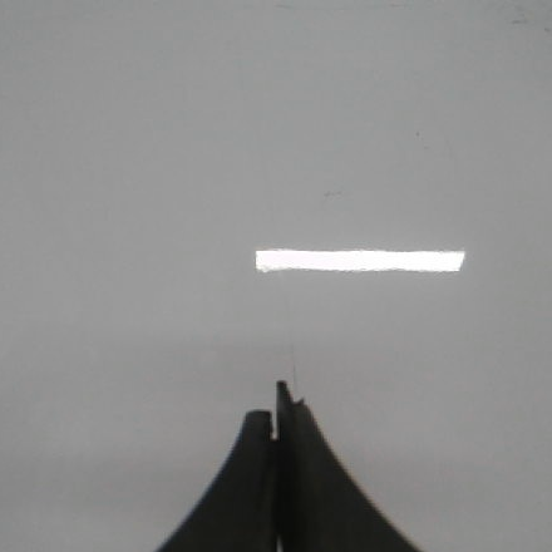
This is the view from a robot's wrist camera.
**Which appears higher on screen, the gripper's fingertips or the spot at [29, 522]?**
the gripper's fingertips

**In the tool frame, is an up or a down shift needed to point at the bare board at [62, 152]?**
up

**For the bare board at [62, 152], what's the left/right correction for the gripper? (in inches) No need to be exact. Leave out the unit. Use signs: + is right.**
-4

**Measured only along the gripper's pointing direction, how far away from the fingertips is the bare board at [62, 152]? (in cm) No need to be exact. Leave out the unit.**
23

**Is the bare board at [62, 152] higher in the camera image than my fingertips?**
yes

